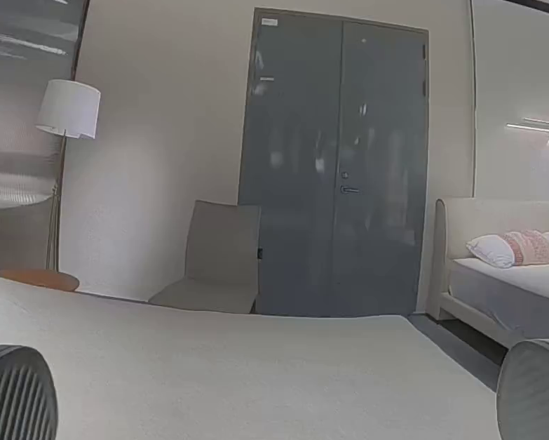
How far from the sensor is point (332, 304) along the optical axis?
3.018 m

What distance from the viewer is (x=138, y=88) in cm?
275.4

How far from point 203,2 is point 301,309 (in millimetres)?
2483

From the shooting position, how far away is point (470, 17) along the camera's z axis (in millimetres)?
2876

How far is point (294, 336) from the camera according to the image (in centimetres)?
117.3

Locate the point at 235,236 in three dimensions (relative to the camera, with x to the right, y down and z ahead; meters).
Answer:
(-0.197, 0.088, 2.046)

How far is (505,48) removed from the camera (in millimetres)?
2901

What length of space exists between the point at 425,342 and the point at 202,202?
1363 mm

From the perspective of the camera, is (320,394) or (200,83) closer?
(320,394)

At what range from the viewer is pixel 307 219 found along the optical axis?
2.940 metres

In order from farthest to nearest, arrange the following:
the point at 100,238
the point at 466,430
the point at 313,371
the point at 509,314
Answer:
the point at 100,238 > the point at 509,314 > the point at 313,371 > the point at 466,430

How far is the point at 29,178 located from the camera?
227.0cm

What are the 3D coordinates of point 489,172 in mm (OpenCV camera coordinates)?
(1769, -343, 2968)

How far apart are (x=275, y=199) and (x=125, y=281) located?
49.91 inches

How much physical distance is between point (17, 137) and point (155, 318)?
65.04 inches

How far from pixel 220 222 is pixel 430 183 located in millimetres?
1773

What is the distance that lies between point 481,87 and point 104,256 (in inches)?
129.56

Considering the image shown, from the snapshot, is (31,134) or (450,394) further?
(31,134)

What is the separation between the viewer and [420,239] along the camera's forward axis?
3012 mm

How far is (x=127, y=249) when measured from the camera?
2.814 metres

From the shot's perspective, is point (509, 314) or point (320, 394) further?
point (509, 314)

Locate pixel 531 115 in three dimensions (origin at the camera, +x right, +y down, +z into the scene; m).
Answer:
(2.283, -0.844, 2.960)

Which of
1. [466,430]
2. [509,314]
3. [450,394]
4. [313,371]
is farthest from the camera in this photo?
[509,314]
